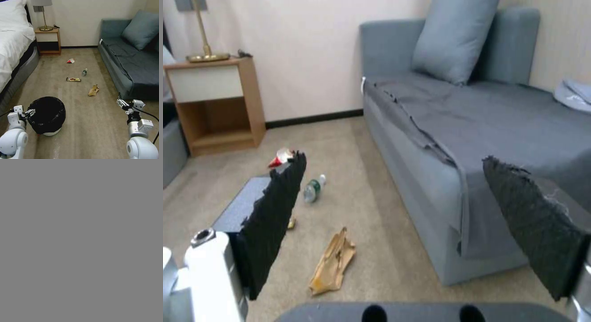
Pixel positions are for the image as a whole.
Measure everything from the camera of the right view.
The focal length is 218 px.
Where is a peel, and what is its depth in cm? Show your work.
Position in the image: (332, 264)
Edge pixels: (321, 258), (346, 269)
Size in the image = √((346 - 321)² + (269 - 258)²) = 27 px
Physical size ≈ 8.4 cm
Depth = focal length · physical size / size in the image = 218 · 8.4 / 27 = 67.8 cm
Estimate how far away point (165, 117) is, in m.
1.299
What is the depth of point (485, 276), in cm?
67.8
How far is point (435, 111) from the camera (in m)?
0.823
